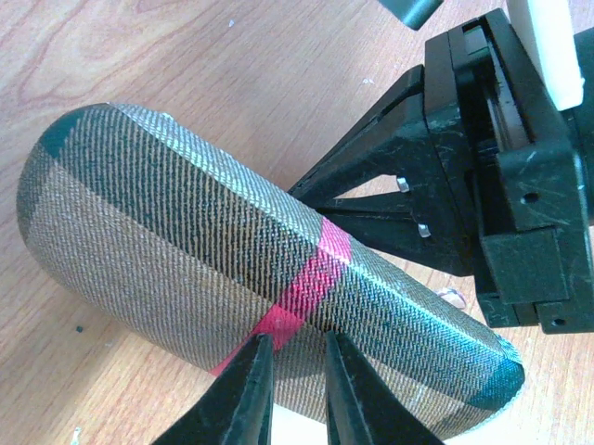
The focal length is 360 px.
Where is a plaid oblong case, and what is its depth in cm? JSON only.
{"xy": [139, 215], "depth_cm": 8.0}
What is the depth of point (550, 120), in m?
0.075
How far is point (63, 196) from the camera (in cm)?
8.1
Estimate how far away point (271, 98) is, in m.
0.185
